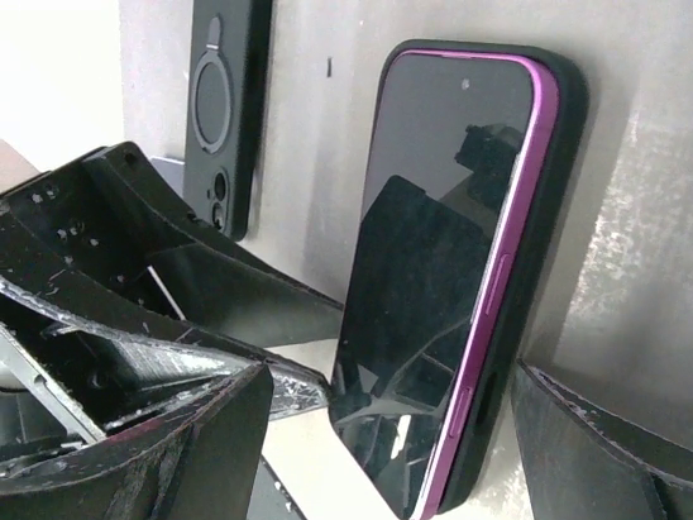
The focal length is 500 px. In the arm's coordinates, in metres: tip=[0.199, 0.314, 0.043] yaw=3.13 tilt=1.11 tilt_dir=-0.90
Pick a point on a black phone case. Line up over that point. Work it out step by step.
Black phone case: at (229, 30)
Going straight down, the gripper lands at: (419, 370)
Offset right in the picture ≈ -0.156 m
Offset up in the picture ≈ 0.153 m
Picture right, in the arm's axes = (cos(yaw), sin(yaw)) = (cos(3.13), sin(3.13)) = (-1.000, 0.012)
Picture up, in the arm's axes = (-sin(yaw), cos(yaw)) = (-0.012, -1.000)
Move = offset right × picture right + offset up × picture up = -0.156 × (-1.000, 0.012) + 0.153 × (-0.012, -1.000) = (0.154, -0.155) m
Goal = tip + move = (0.199, 0.314) + (0.154, -0.155) = (0.353, 0.159) m
Length of the move = √(0.154² + (-0.155)²) = 0.218 m
Lined up before moving (within 0.02 m)? 0.218 ≥ 0.02, so no
